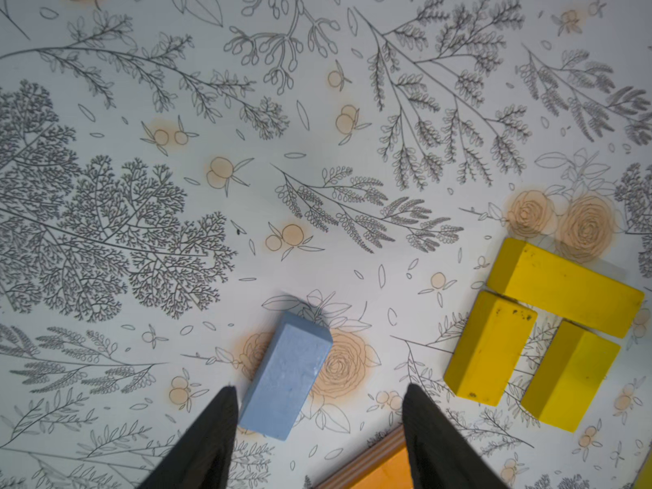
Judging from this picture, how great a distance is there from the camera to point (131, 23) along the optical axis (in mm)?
120

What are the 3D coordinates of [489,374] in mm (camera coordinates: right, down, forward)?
(96, 72, 166)

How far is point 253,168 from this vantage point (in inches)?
5.45

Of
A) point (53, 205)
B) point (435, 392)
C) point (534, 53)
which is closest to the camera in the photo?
point (53, 205)

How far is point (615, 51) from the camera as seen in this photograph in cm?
15.8

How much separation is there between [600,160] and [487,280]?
93 millimetres

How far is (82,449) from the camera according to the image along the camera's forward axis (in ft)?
0.492

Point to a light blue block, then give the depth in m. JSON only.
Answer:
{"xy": [287, 374], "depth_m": 0.145}

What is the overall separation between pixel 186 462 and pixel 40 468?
169 millimetres

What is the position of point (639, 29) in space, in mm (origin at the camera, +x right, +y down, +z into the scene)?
(173, -112, 158)

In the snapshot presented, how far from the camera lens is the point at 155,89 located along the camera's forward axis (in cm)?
12.5

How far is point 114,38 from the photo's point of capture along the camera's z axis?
119 millimetres

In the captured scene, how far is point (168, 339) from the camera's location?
147 mm

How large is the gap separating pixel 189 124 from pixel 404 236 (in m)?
0.124

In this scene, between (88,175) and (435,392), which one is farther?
(435,392)

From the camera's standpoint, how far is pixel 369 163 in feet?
0.483

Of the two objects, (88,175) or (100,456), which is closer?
(88,175)

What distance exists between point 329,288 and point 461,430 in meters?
0.132
